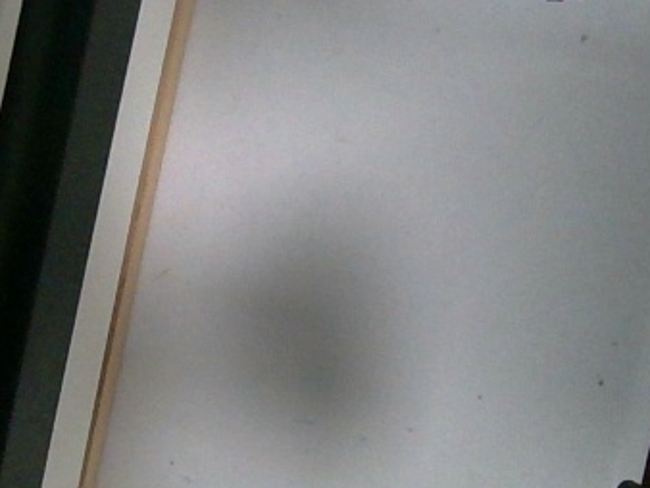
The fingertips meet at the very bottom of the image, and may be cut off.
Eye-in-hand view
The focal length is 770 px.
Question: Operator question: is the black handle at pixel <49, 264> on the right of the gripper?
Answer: Nope

